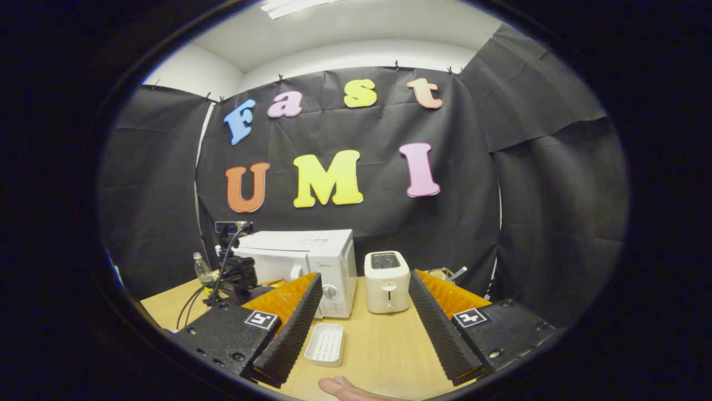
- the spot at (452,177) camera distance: 0.826 m.
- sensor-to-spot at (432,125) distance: 0.847 m.
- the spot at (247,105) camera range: 0.917 m.
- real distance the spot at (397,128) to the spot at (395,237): 0.655 m.
